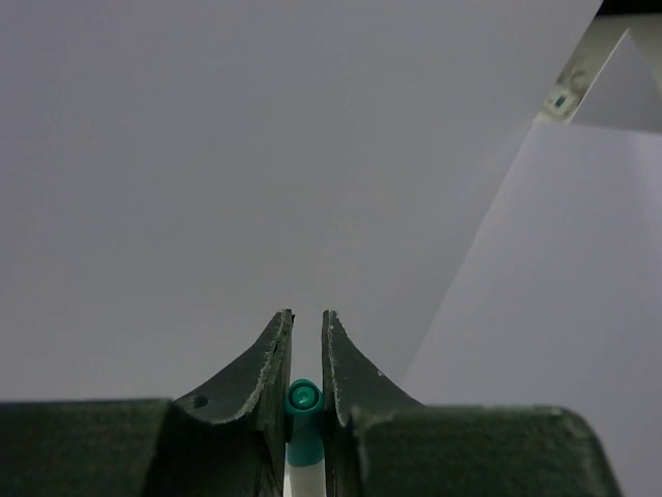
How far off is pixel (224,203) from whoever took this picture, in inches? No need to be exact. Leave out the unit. 22
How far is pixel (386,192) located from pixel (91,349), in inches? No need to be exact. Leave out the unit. 20
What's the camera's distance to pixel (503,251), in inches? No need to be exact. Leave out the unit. 35
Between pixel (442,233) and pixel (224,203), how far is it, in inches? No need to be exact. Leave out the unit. 19
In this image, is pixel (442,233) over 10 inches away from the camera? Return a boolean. True
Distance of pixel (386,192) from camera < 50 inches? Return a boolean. True
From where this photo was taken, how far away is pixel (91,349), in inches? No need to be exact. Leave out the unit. 21
